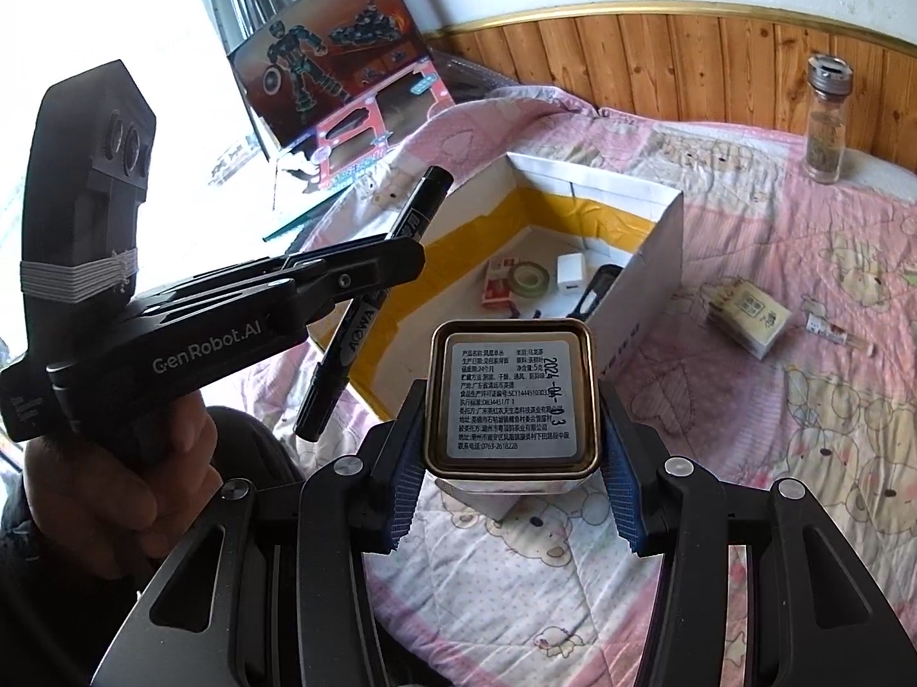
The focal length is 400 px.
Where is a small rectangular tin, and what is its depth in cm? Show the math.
Pixel: (512, 414)
Edges: (426, 405), (597, 405)
Size in pixels = 597 - 426 = 171 px
Actual size: about 4.7 cm
Depth = focal length * actual size / size in pixels = 400 * 4.7 / 171 = 11.0 cm
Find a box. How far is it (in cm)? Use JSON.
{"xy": [534, 208], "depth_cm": 50.1}
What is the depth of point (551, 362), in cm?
10.9
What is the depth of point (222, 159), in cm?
255.9
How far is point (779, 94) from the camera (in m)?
0.476
